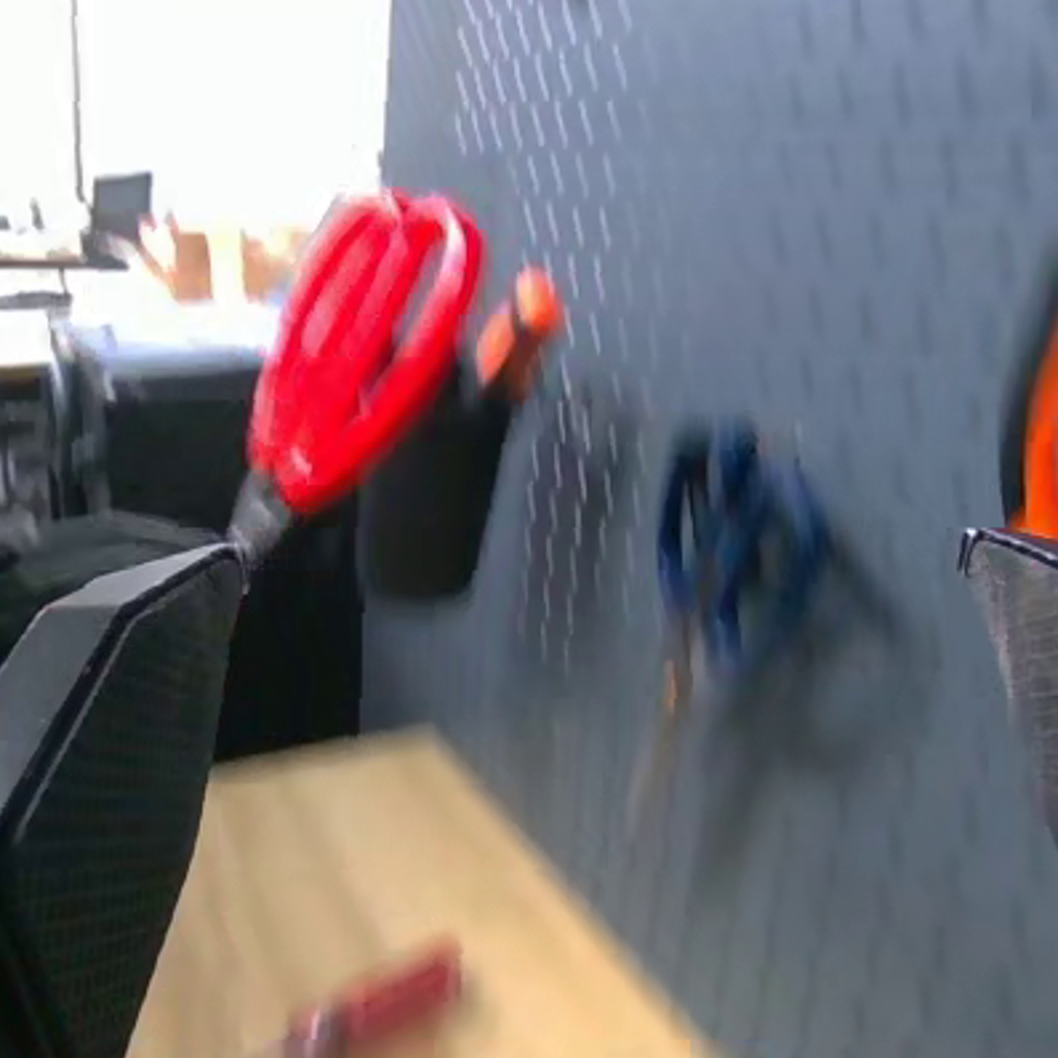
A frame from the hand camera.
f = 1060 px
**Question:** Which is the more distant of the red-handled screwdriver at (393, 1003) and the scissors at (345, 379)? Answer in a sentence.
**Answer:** Of the red-handled screwdriver at (393, 1003) and the scissors at (345, 379), the more distant from the viewpoint is the red-handled screwdriver.

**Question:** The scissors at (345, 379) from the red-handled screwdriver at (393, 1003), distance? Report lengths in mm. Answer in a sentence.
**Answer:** Going straight from the scissors at (345, 379) to the red-handled screwdriver at (393, 1003) covers 312 millimeters.

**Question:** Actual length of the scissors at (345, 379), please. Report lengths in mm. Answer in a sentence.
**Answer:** The real-world length of the scissors at (345, 379) comes to approximately 89 millimeters.

